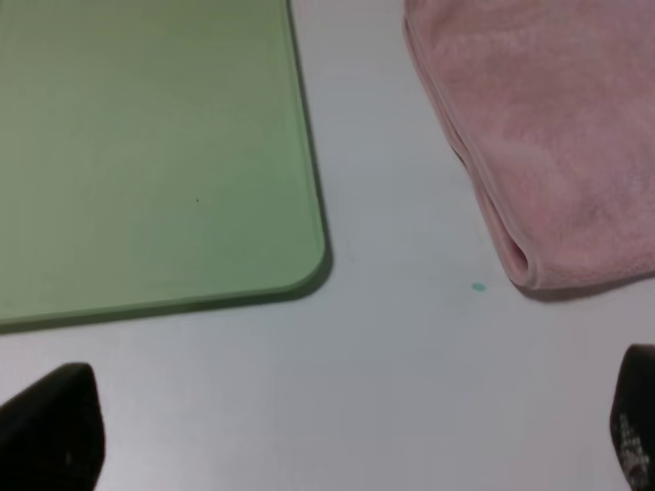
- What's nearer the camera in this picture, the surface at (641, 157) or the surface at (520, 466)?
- the surface at (520, 466)
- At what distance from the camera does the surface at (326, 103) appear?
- 44.8cm
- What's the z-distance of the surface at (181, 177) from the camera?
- 40.7cm
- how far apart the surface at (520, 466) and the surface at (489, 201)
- 16.4cm
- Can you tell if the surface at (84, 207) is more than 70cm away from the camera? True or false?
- false
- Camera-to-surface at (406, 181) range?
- 40.8cm
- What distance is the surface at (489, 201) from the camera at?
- 40.1cm
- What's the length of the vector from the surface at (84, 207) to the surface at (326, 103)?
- 17.9cm
